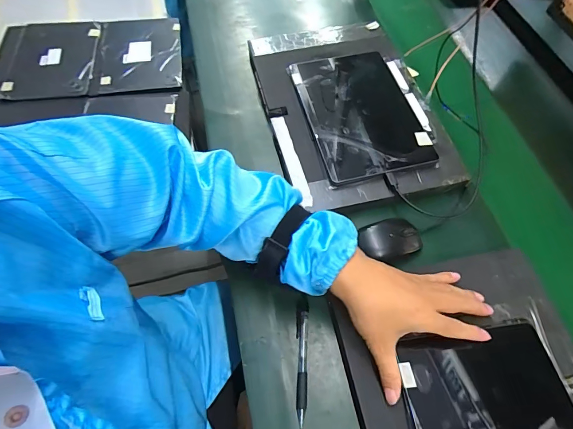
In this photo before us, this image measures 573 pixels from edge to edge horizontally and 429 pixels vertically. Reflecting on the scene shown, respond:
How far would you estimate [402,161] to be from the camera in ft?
1.624

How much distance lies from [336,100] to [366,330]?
1.196 feet

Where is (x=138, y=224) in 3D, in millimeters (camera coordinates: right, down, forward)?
(-132, 9, 316)

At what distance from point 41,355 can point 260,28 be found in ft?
2.206

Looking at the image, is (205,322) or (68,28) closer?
(205,322)

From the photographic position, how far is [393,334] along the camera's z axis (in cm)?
34.5

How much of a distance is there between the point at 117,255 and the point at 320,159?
11.57 inches

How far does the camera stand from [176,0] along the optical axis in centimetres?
121.5

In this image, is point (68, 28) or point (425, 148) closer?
point (425, 148)

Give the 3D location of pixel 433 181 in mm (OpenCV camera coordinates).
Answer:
(216, -49, 493)

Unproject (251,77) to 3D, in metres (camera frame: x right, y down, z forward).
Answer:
(-0.064, -0.256, 0.650)

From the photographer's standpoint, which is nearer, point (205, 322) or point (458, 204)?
point (458, 204)

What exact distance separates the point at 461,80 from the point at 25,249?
760 millimetres

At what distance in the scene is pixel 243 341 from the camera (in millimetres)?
414

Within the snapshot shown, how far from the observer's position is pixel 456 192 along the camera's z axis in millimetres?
517

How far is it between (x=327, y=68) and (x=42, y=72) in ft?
1.943

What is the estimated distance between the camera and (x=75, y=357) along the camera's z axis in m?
0.261

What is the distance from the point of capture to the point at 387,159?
0.497 m

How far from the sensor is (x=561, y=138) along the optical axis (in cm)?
68.3

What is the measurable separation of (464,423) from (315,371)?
574 mm

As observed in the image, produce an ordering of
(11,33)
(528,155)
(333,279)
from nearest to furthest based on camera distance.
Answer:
(333,279) < (528,155) < (11,33)

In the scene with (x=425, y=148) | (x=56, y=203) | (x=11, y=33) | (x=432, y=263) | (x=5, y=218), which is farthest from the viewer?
(x=11, y=33)

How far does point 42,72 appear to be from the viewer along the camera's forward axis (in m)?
0.740
